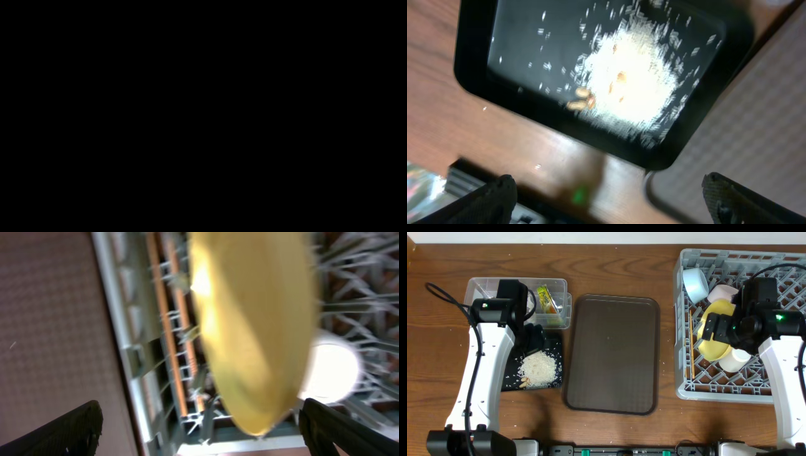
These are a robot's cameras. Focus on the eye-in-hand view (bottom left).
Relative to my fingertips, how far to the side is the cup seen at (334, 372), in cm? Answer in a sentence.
Compared with the fingertips, the cup seen at (334, 372) sits off to the side by 10.7 centimetres to the right.

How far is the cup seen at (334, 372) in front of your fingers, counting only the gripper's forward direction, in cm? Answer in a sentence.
The remaining forward travel before the fingers are even with the cup seen at (334, 372) is 6.3 centimetres.

